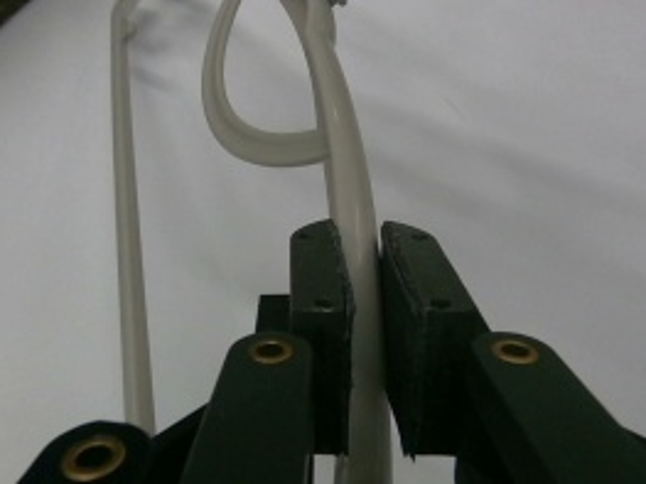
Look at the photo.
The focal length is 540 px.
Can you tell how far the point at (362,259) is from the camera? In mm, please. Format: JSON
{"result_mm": 94}
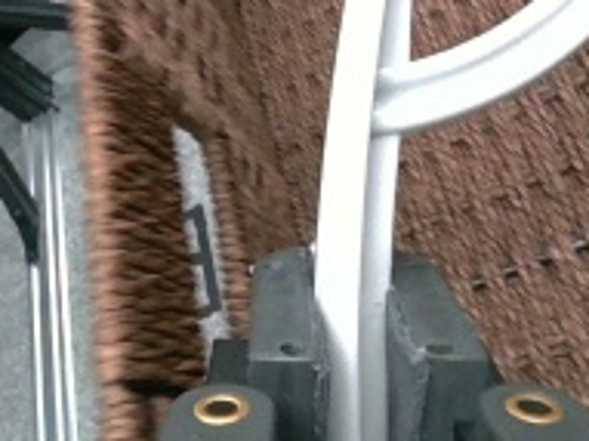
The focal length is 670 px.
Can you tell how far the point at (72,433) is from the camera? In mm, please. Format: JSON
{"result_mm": 1026}
